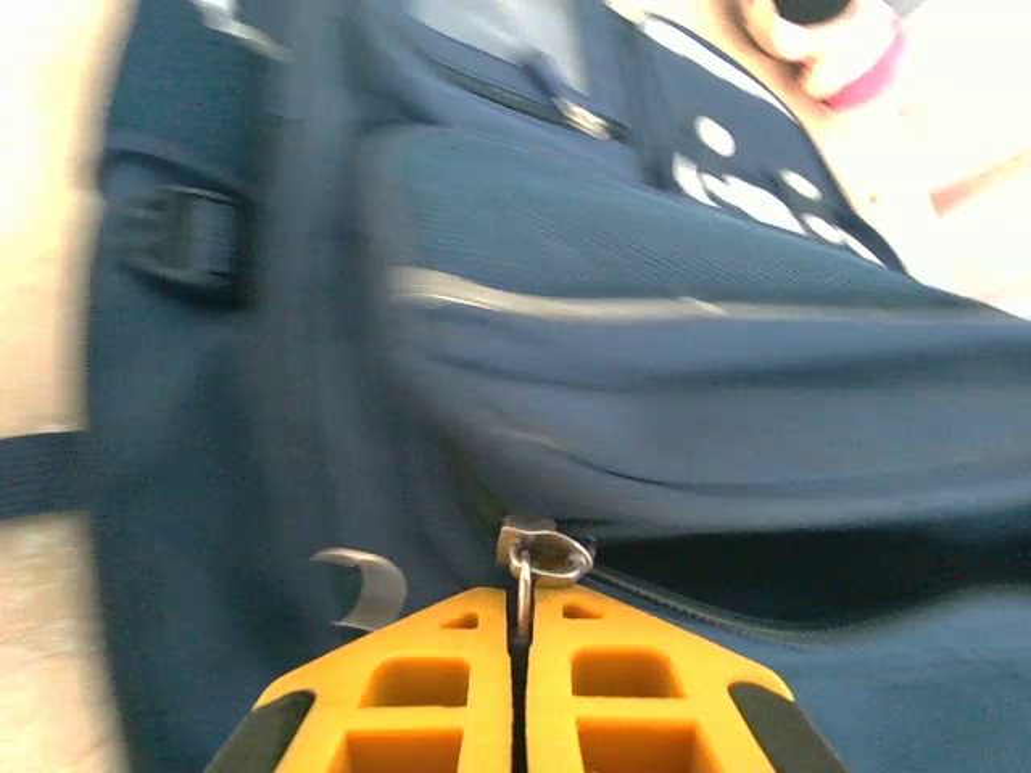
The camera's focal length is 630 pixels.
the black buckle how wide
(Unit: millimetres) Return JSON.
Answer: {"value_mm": 41}
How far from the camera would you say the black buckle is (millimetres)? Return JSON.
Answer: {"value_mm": 208}
